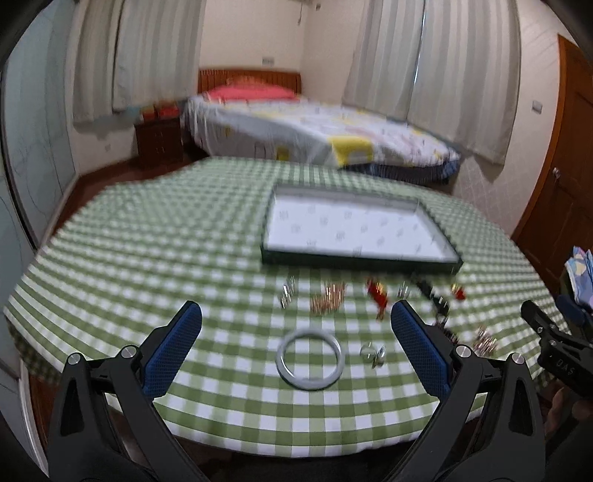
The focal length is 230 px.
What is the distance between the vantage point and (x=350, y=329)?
24.4cm

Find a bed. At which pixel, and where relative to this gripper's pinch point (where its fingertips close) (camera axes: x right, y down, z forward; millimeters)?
(314, 129), offset (65, -439, 646)

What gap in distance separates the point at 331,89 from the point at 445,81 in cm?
138.9

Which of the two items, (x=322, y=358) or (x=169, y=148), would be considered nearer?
(x=322, y=358)

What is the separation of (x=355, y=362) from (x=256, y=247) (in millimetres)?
214

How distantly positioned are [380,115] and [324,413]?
2227mm

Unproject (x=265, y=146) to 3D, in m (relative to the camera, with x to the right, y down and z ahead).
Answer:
(-0.135, -0.406, 0.935)

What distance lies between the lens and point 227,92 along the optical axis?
1.802 m

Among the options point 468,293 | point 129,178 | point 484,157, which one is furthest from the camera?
point 129,178

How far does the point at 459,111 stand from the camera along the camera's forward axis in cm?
119.8

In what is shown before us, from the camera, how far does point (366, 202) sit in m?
0.475

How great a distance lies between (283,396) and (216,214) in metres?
0.324

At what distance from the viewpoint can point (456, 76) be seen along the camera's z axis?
1.078 metres

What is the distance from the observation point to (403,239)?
1.308 feet

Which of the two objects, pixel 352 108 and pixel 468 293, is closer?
pixel 468 293

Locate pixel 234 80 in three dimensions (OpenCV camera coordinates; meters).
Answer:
(-0.660, -1.681, 1.925)

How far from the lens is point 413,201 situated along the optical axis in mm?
471

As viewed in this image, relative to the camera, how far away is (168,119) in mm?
1642
